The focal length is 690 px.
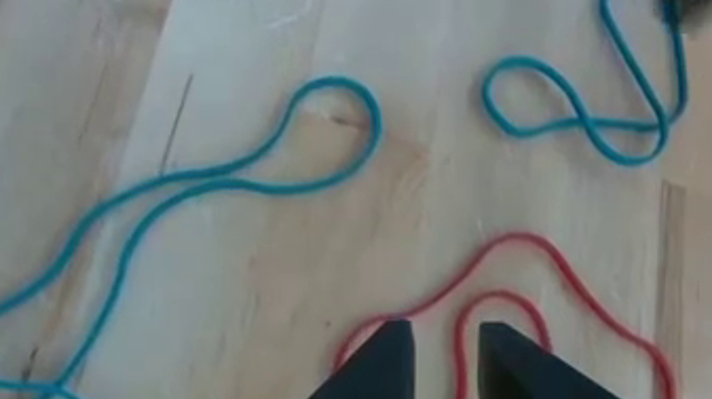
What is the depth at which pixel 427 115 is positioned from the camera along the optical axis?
0.229 m

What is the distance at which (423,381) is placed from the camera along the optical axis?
0.201m

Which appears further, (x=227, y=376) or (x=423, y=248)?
(x=423, y=248)

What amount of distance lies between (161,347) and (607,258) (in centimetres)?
14.5

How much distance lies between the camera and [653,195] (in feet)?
0.790

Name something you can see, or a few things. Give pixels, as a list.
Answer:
- long teal band (125, 226)
- red band (510, 296)

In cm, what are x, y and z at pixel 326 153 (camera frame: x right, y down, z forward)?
(-0.9, -1.4, 21.6)

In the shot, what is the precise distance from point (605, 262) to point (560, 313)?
2.6 centimetres

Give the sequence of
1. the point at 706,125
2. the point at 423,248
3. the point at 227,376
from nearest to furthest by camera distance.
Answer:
1. the point at 227,376
2. the point at 423,248
3. the point at 706,125

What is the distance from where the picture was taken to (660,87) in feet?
0.840

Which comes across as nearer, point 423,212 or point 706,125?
point 423,212

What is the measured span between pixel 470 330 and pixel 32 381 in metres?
0.122

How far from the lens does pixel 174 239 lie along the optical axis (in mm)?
197

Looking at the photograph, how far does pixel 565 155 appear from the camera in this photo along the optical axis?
237 mm

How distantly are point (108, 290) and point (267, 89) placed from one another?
76mm

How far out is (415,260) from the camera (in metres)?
0.212

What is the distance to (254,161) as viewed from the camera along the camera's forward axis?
0.689 feet

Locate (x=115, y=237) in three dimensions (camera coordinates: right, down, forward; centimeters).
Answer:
(-6.6, 1.1, 19.4)
